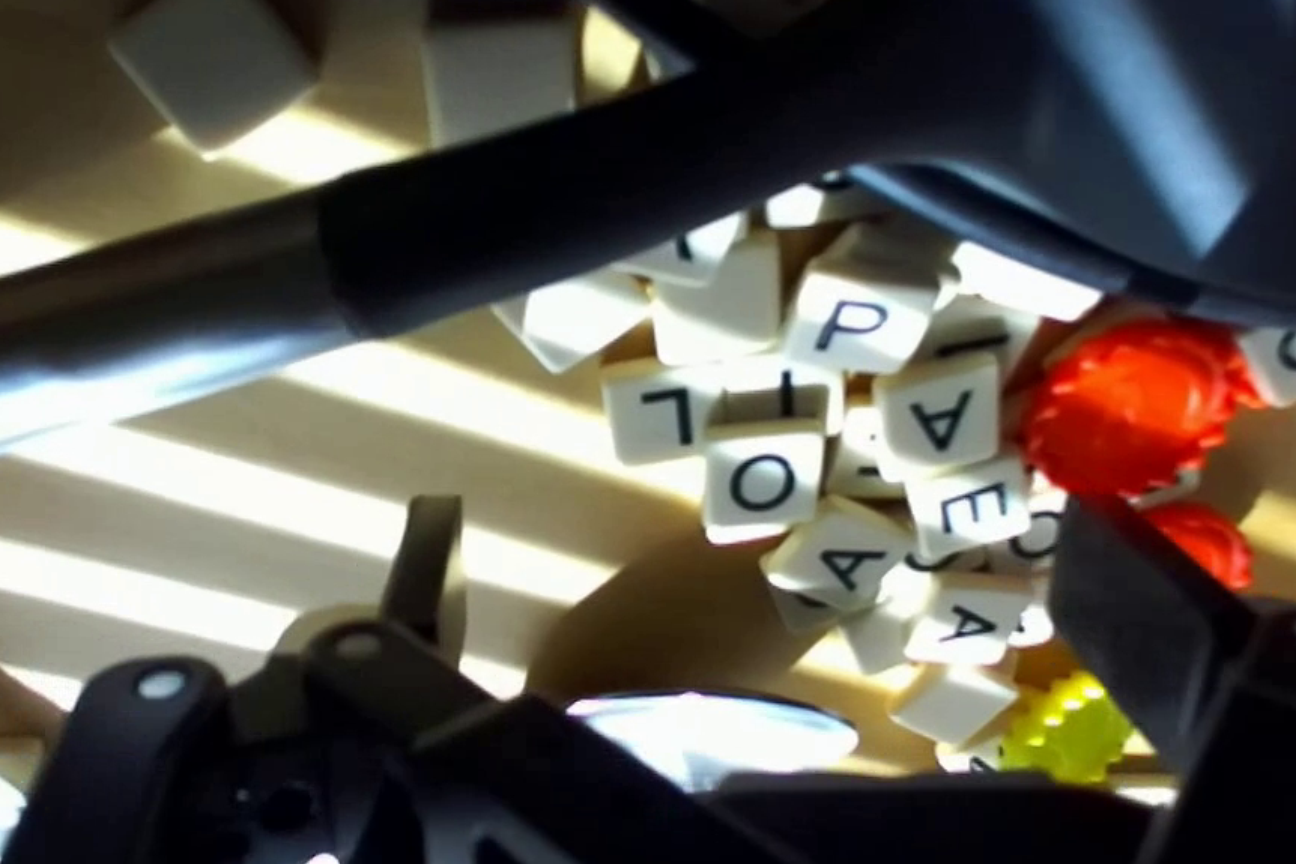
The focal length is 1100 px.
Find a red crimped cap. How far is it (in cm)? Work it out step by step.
Position in the image: (1128, 410)
Endpoints: (1029, 405), (1234, 410)
Size in the image = √((1234 − 1029)² + (410 − 405)²) = 205 px
True size ≈ 3.3 cm
Distance = focal length × true size / size in the image = 1100 × 3.3 / 205 = 17.7 cm
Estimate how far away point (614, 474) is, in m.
0.18
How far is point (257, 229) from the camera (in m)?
0.12
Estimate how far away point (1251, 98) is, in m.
0.12
